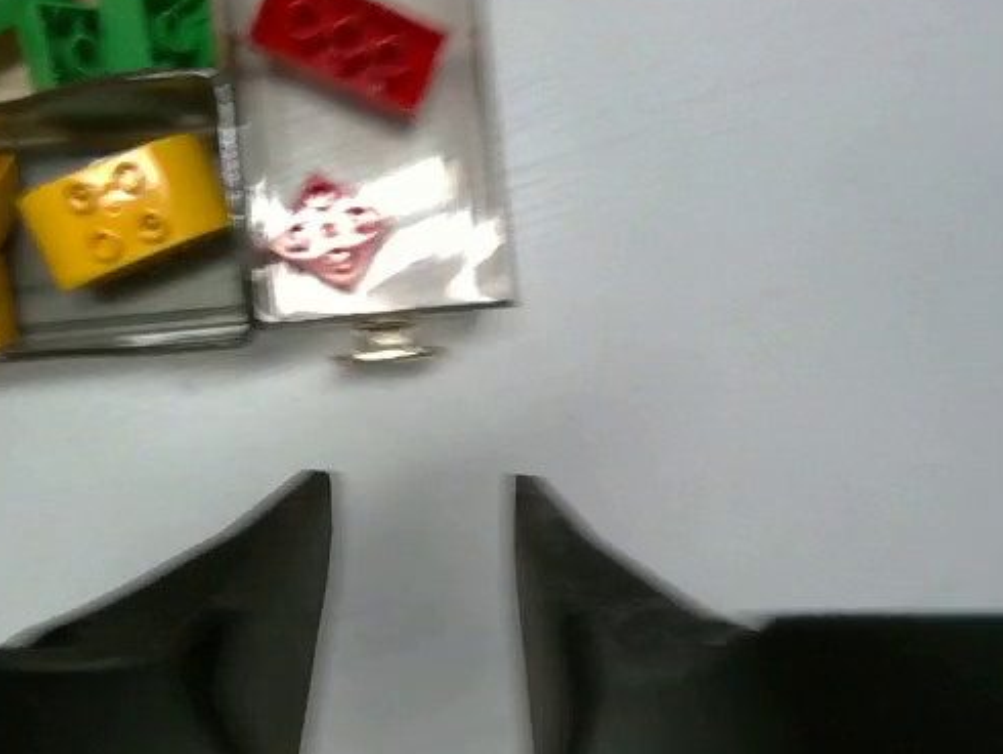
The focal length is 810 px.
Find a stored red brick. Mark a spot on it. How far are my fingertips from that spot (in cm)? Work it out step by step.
Where the fingertips would meet: at (420, 493), depth ≈ 14.9 cm
Stored red brick: at (349, 33), depth ≈ 28.2 cm
Ahead = object depth - fingertip depth = 28.2 - 14.9 = 13.3 cm
Right of the fingertips ≈ -3.0 cm
Down from the fingertips ≈ -14.7 cm
Straight-line distance = sqrt(ahead^2 + right^2 + down^2) = sqrt(13.3^2 + (-3.0)^2 + (-14.7)^2) = 20.0 cm
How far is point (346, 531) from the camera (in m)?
0.312
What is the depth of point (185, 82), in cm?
23.4
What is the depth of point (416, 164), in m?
0.307
